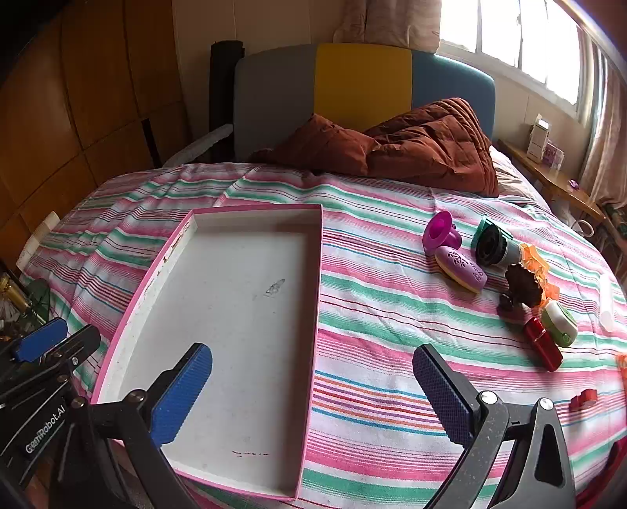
nearer the camera? the magenta cup @ (x=441, y=233) or pixel (x=443, y=130) magenta cup @ (x=441, y=233)
Estimate the real-world distance between pixel (x=443, y=130) and the black-and-grey cylinder @ (x=495, y=247). Measure in m. Digits only. 0.352
Guess how far pixel (x=196, y=448) is from the lens. Measure in m. Digits only. 0.132
How much distance separates the camera from the black-and-grey cylinder @ (x=495, y=247)? Measure in m. Digits only. 0.236
Roughly how far is the magenta cup @ (x=441, y=233) from pixel (x=140, y=329) in the actual scene? Measure in m. Digits only. 0.362
